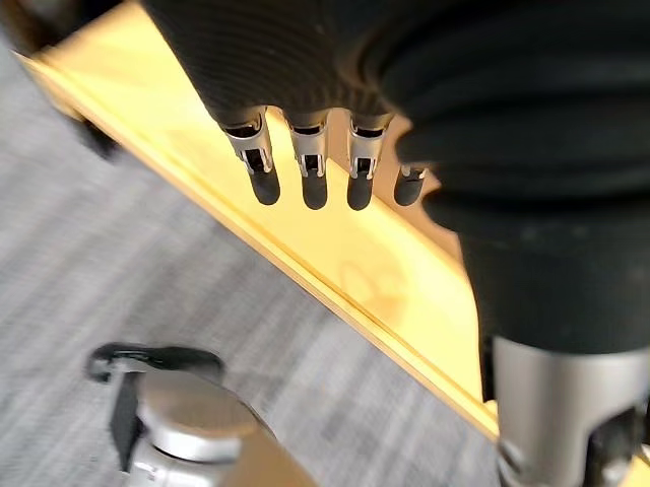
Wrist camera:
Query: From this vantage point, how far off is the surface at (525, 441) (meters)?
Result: 0.065 m
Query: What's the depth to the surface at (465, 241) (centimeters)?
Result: 6.2 cm
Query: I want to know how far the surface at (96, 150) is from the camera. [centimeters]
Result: 48.0 cm
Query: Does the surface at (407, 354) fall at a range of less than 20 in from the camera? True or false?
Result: true
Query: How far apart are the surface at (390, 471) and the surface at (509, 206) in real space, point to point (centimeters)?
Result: 65.0 cm
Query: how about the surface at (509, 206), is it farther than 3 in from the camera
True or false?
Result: false
